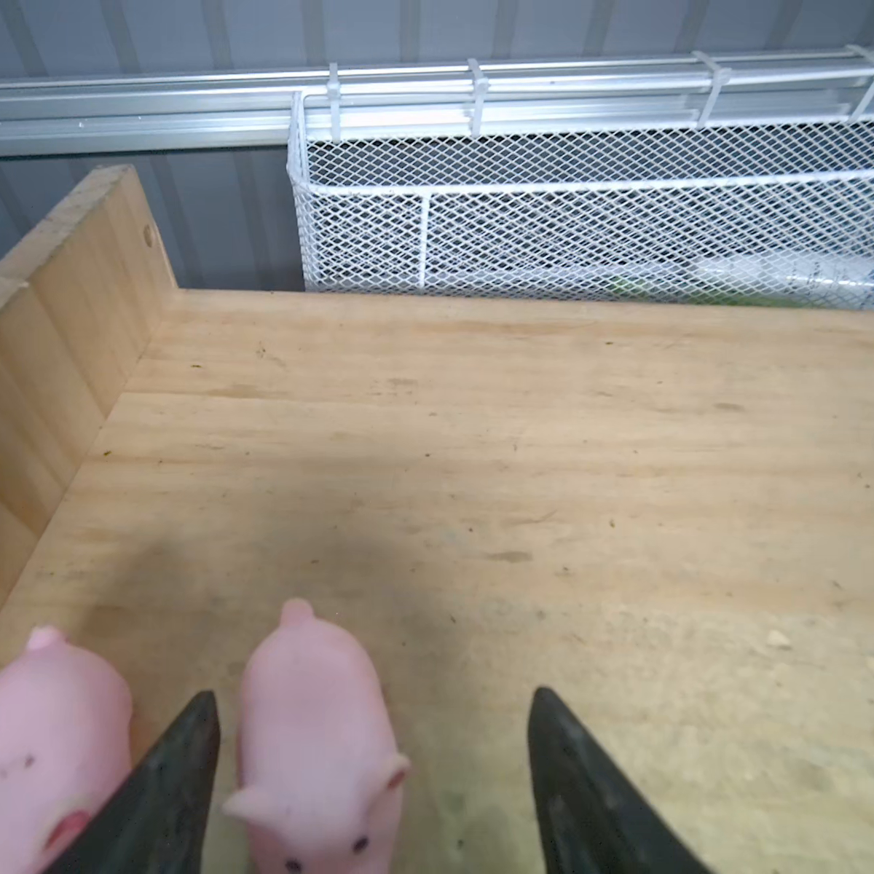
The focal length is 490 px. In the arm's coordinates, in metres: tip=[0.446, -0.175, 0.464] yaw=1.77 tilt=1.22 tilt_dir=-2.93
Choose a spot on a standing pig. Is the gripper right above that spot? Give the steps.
Standing pig: pixel (315, 748)
Where the gripper would land: (368, 721)
Gap right in the picture: about -0.009 m
Gap up in the picture: about -0.005 m
Picture right, in the arm's axes = (cos(yaw), sin(yaw)) = (cos(1.77), sin(1.77)) = (-0.198, 0.980)
Picture up, in the arm's axes = (-sin(yaw), cos(yaw)) = (-0.980, -0.198)
Move = gap right * picture right + gap up * picture up = -0.009 * (-0.198, 0.980) + (-0.005) * (-0.980, -0.198) = (0.007, -0.008) m
Goal = tip + move = (0.446, -0.175) + (0.007, -0.008) = (0.453, -0.183) m
Distance to move = sqrt(0.007^2 + (-0.008)^2) = 0.011 m
Lined up (within 0.02 m)? 0.011 < 0.02, so yes
